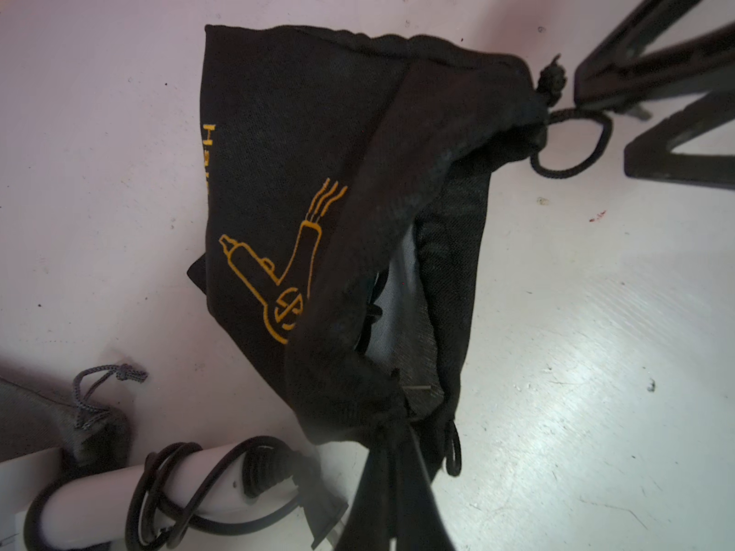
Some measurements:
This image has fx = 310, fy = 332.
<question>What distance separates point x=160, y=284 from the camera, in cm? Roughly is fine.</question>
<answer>25 cm</answer>
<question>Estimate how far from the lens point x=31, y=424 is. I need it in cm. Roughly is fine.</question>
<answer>23 cm</answer>
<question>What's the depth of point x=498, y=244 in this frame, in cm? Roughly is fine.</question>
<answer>20 cm</answer>
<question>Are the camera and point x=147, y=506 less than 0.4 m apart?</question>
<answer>yes</answer>
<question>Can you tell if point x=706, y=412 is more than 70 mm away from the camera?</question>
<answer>yes</answer>
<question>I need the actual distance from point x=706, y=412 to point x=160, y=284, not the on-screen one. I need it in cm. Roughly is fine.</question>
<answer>37 cm</answer>
